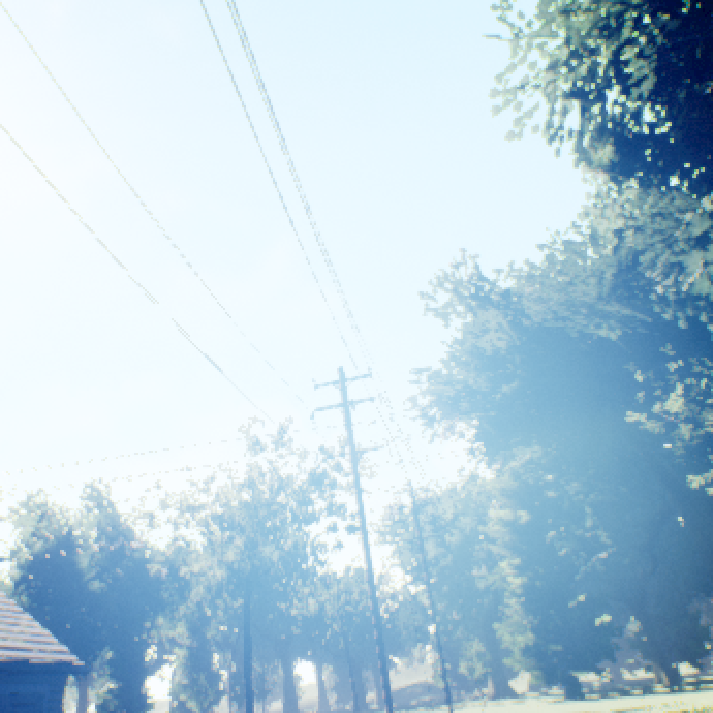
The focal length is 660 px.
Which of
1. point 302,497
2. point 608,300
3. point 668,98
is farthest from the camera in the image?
point 302,497

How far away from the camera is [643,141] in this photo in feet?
83.8

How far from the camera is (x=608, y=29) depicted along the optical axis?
2276 cm

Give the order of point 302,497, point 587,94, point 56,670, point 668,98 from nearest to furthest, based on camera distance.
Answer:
1. point 56,670
2. point 668,98
3. point 587,94
4. point 302,497

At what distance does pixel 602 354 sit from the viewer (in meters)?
48.1

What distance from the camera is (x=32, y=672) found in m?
14.0

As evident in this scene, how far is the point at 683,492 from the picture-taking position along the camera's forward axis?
2037 inches

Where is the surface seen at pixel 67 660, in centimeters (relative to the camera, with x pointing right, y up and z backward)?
(-701, -732, -1513)

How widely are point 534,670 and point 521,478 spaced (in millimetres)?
16463

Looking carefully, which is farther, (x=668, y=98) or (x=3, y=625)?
(x=668, y=98)

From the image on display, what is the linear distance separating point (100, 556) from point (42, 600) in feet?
29.8

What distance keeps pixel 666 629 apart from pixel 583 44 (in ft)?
236

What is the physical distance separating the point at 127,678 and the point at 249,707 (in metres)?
30.5

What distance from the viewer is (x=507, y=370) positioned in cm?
4828

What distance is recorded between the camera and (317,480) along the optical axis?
4864 centimetres

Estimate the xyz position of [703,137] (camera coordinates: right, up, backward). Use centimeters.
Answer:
(1129, 720, -2327)

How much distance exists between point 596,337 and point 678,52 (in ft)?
103

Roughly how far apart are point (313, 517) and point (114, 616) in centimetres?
3114

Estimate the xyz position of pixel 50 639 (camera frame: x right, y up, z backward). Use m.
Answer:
(-7.70, -7.09, -15.71)

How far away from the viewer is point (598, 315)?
30.6 m

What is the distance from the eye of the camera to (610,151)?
26.2 m

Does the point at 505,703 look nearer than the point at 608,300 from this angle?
No

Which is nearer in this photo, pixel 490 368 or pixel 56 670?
pixel 56 670
